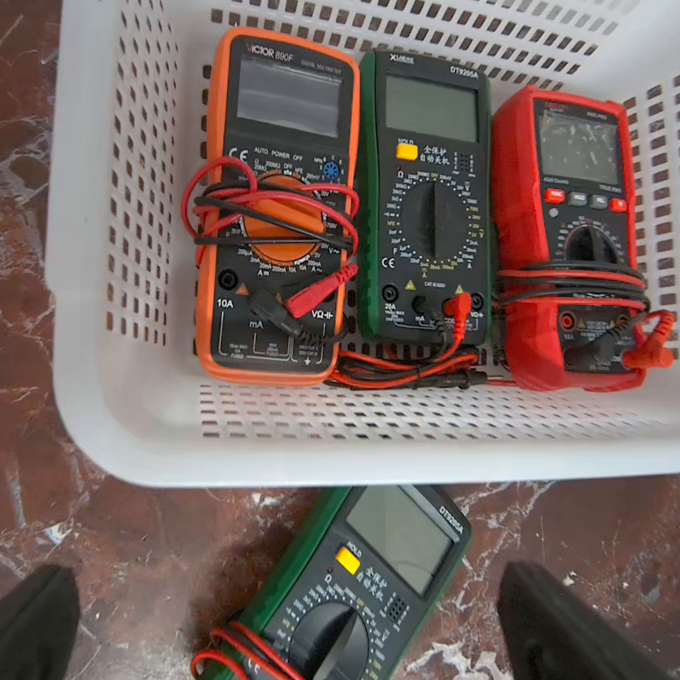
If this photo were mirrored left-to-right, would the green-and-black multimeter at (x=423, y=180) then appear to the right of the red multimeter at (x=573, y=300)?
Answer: Yes.
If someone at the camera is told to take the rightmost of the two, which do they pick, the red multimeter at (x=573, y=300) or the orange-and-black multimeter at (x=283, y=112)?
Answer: The red multimeter.
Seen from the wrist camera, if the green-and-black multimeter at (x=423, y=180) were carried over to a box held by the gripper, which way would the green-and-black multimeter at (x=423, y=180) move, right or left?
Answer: Left.
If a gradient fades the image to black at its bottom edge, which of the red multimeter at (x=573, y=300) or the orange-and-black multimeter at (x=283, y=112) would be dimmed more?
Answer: The red multimeter.
